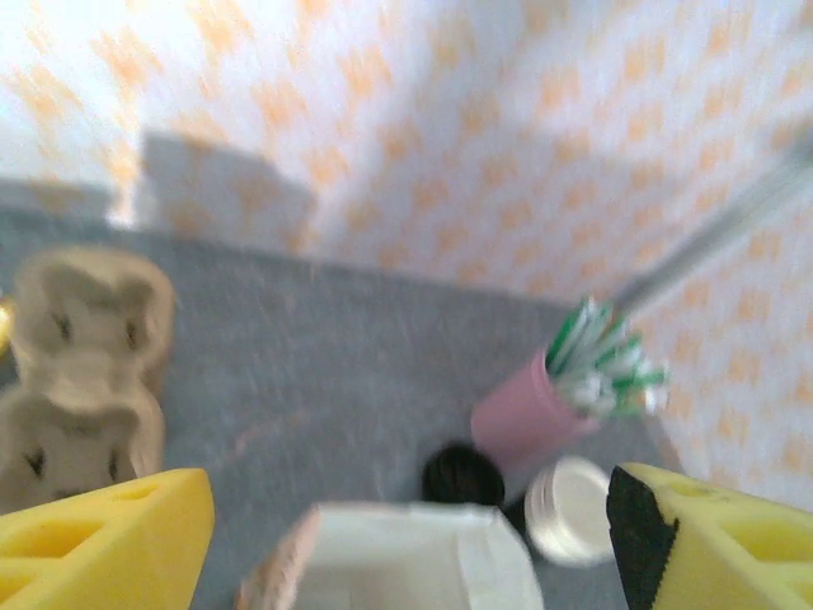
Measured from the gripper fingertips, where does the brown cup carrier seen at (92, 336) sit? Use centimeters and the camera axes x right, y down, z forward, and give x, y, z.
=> -25.2, -1.0, 30.9
